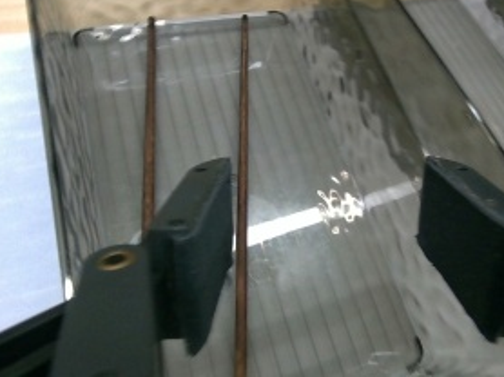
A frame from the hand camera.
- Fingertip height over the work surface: 11.5 cm
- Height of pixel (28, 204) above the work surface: 0.0 cm
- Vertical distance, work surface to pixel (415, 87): 4.1 cm
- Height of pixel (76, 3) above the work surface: 2.1 cm
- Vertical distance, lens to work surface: 21.5 cm
